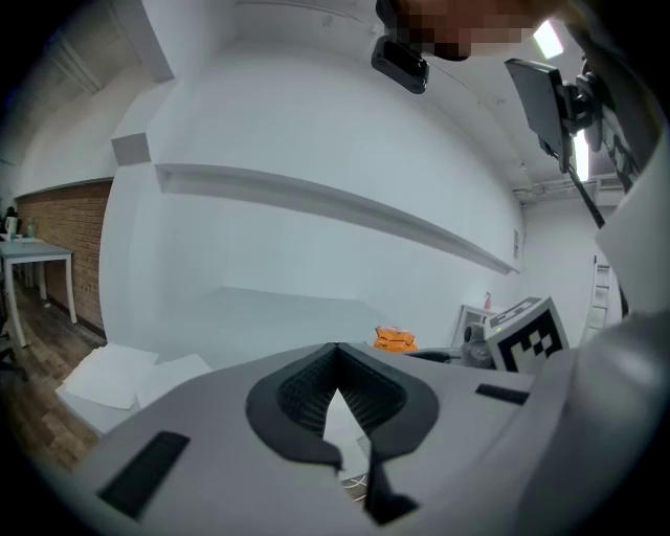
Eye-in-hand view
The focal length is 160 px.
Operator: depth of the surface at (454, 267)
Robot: Around 59.8 in.
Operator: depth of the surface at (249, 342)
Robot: Around 15.9 in.
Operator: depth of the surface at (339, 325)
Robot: Around 26.6 in.
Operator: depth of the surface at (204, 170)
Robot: Around 28.6 in.
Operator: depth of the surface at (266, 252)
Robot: Around 38.0 in.
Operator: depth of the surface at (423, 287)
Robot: Around 54.3 in.
